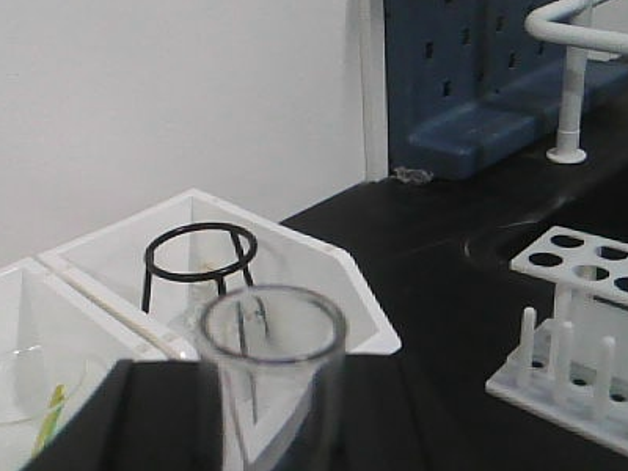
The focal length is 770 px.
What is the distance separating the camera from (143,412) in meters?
0.101

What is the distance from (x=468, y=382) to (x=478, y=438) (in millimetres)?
59

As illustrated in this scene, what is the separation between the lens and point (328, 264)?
1.865 feet

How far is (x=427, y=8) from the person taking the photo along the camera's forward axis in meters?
0.884

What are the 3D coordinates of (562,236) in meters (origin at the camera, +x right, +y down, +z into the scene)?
(0.188, 0.000, 0.600)

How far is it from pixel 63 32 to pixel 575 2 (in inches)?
21.29

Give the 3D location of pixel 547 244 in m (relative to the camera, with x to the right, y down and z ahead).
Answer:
(0.173, 0.006, 0.589)

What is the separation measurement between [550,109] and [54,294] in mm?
670

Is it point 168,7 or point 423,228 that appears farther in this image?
point 423,228

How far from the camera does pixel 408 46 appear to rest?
0.881 meters

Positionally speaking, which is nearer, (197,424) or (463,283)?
(197,424)

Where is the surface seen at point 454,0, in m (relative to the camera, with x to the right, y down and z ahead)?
(0.164, -0.275, 0.913)

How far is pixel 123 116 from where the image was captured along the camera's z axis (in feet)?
2.236

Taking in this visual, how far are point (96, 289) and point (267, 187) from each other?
0.326 m

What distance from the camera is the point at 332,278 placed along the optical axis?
0.571 m

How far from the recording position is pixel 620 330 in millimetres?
534

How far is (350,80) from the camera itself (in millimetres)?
876

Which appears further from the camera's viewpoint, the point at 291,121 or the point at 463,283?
the point at 291,121

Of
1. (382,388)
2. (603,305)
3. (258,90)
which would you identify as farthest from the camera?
(258,90)

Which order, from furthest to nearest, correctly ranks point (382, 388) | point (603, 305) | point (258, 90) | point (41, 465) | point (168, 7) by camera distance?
point (258, 90), point (168, 7), point (603, 305), point (382, 388), point (41, 465)

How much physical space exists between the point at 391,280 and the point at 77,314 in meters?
0.319

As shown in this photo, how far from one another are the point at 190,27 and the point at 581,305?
41.1 centimetres

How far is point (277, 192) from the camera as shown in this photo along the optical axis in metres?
0.849
